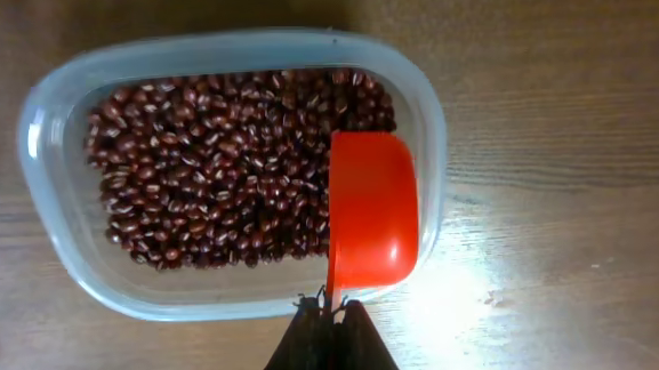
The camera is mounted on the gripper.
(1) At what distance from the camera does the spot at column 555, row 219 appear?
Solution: I'd say 0.250 meters.
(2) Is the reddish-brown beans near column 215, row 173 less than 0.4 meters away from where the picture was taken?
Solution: yep
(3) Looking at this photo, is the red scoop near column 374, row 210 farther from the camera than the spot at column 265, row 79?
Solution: nope
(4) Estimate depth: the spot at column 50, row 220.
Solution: About 0.147 meters.
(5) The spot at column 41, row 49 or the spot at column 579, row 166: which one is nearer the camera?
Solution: I'd say the spot at column 41, row 49.
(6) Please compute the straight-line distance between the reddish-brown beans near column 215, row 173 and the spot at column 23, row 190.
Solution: Estimated: 0.137 meters.
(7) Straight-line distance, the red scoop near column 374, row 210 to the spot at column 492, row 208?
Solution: Straight line: 0.161 meters.
